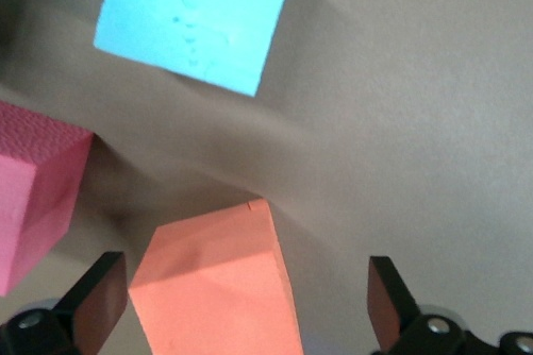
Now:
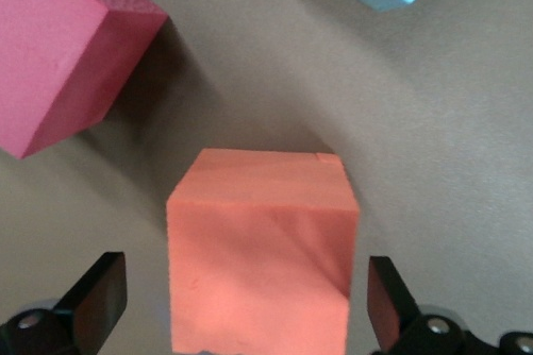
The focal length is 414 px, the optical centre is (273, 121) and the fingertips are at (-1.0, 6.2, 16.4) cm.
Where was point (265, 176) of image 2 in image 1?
[204, 240]
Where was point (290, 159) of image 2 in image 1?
[227, 216]
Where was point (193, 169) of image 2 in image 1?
[148, 252]
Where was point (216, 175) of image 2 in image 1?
[167, 252]
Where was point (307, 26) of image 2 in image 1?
[206, 107]
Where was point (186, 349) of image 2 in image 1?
out of view
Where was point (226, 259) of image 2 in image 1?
[189, 319]
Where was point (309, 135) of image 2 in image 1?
[235, 190]
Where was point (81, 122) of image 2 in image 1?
[47, 244]
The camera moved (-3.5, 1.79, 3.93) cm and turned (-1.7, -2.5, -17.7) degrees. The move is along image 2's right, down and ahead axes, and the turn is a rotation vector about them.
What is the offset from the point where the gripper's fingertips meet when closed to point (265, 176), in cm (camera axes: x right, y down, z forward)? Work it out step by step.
In image 1: (204, 240)
Lens distortion: small
Corrected for the turn = (204, 240) rotated by (1.7, 2.5, 17.7) degrees = (192, 203)
Disparity in x = 192 - 265 = -73 px
Pixels from centre = 192 - 273 = -81 px
Depth = (focal length * move right - pixels from centre * move ahead) / disparity = (414 * (-3.5) - (-81) * 3.93) / (-73) = (-1449 - (-318.33)) / (-73) = -1130.67 / (-73) = 15.5 cm
Right of the camera = (x - centre x) * depth / focal length = (265 - 273) * 15.5 / 414 = -0.3 cm
Down from the camera = (y - centre y) * depth / focal length = (176 - 121) * 15.5 / 414 = 2.1 cm
Offset = (right, down, depth) - fingertips = (-0.3, 2.1, 15.5) - (-1.0, 6.2, 16.4) = (0.7, -4.1, -0.9) cm
Is that point where the fingertips would close? no
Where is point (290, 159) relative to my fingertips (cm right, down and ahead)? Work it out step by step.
In image 1: (227, 216)
Lens distortion: small
Corrected for the turn = (227, 216) rotated by (1.7, 2.5, 17.7) degrees = (221, 187)
Disparity in x = 221 - 290 = -69 px
Pixels from centre = 221 - 273 = -52 px
Depth = (focal length * move right - pixels from centre * move ahead) / disparity = (414 * (-3.5) - (-52) * 3.93) / (-69) = (-1449 - (-204.36)) / (-69) = -1244.64 / (-69) = 18.0 cm
Right of the camera = (x - centre x) * depth / focal length = (290 - 273) * 18.0 / 414 = 0.7 cm
Down from the camera = (y - centre y) * depth / focal length = (159 - 121) * 18.0 / 414 = 1.7 cm
Offset = (right, down, depth) - fingertips = (0.7, 1.7, 18.0) - (-1.0, 6.2, 16.4) = (1.7, -4.5, 1.6) cm
Is that point where the fingertips would close? no
